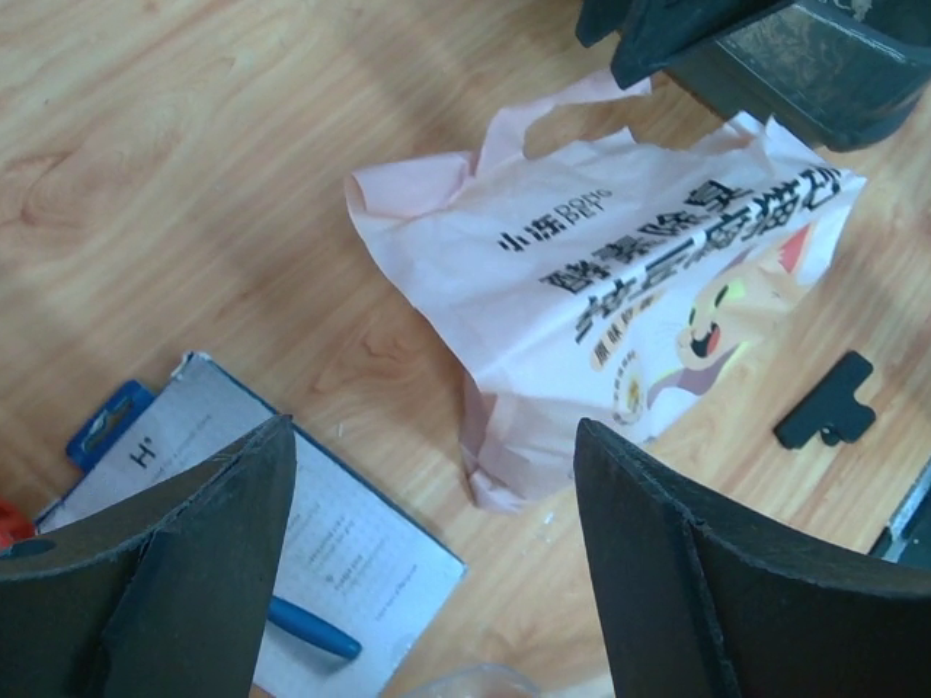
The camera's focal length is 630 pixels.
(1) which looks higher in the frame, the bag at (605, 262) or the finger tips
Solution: The bag at (605, 262).
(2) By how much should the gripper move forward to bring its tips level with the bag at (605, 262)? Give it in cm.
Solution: 10.5
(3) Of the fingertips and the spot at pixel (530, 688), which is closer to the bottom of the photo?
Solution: The spot at pixel (530, 688).
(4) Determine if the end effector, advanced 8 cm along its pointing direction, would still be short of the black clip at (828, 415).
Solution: Yes.
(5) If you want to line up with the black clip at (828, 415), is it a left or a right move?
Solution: right
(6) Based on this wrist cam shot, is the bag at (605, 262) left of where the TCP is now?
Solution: No.
